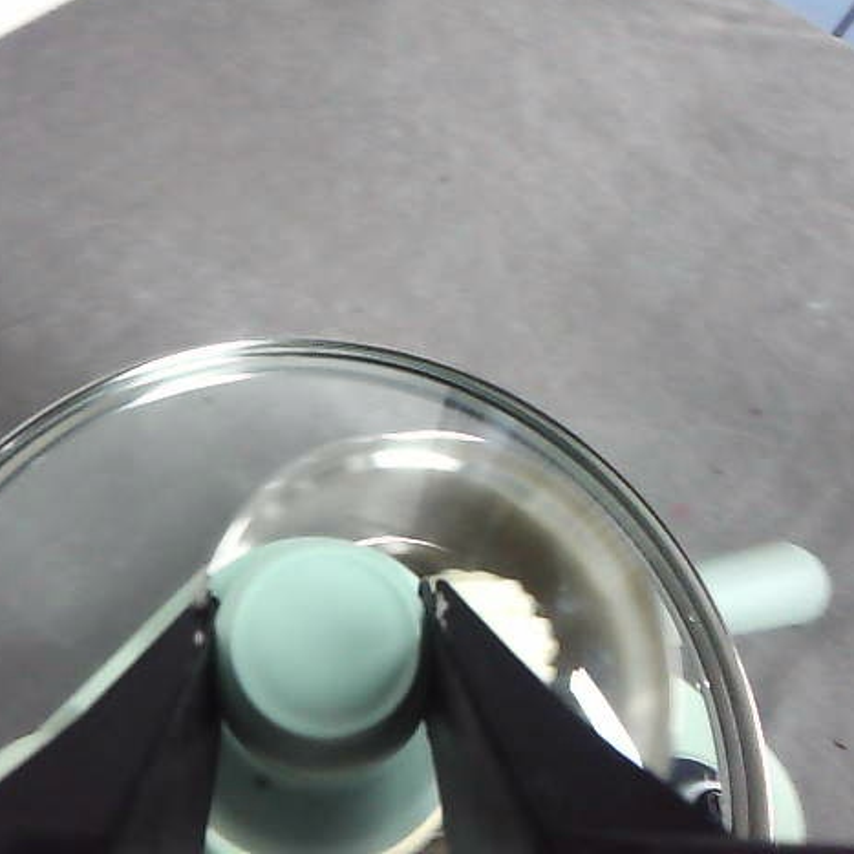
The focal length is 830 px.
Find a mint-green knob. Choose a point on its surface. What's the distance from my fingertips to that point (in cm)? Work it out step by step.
Where the fingertips would meet: at (329, 615), depth: about 12.3 cm
Mint-green knob: at (319, 620), depth: about 10.8 cm
Forward = object depth - fingertip depth = 10.8 - 12.3 = -1.5 cm
Right of the fingertips: about -0.1 cm
Down from the fingertips: about -0.3 cm
Straight-line distance = sqrt(forward^2 + right^2 + down^2) = sqrt((-1.5)^2 + (-0.1)^2 + (-0.3)^2) = 1.5 cm
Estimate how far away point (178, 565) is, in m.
0.181
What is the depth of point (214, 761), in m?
0.113
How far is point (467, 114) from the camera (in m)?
0.586
